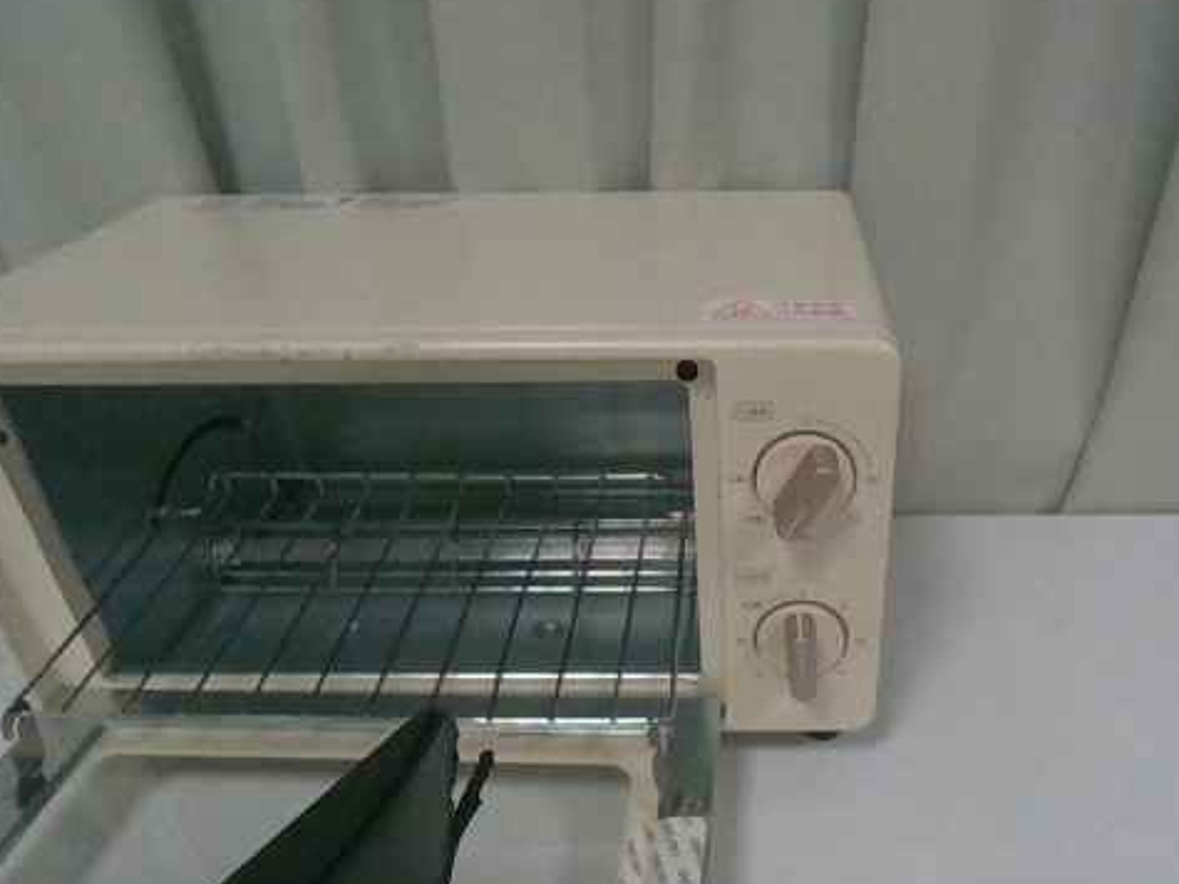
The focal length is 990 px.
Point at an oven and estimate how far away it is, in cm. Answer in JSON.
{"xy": [309, 468], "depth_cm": 53.1}
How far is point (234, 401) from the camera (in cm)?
49.8
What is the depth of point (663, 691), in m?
0.407
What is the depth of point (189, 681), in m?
0.416
